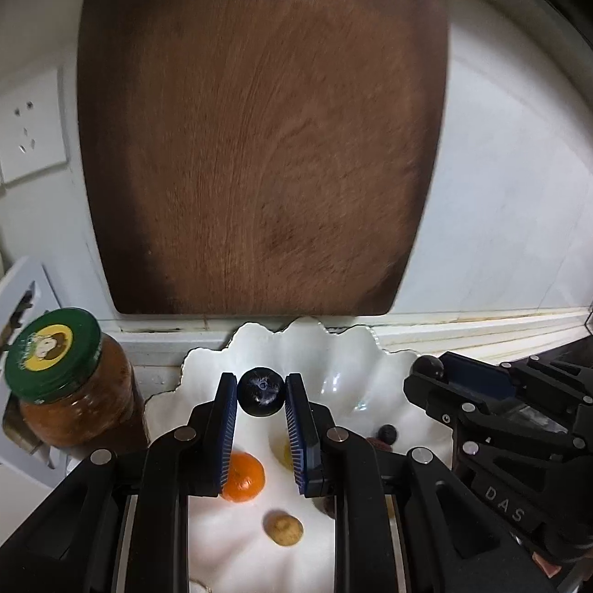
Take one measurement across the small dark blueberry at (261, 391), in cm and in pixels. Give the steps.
Actual span ≈ 2.2 cm
Edge pixels: (261, 367), (261, 417)
Apparent span = 417 − 367 = 50 px
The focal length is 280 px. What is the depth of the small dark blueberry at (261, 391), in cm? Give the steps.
Depth = focal length × actual span ÷ apparent span = 280 × 2.2 ÷ 50 = 12.3 cm
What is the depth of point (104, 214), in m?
0.182
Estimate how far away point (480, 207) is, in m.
0.219
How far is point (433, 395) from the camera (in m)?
0.121
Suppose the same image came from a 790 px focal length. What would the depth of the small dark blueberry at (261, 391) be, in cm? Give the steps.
Depth = focal length × actual span ÷ apparent span = 790 × 2.2 ÷ 50 = 34.8 cm
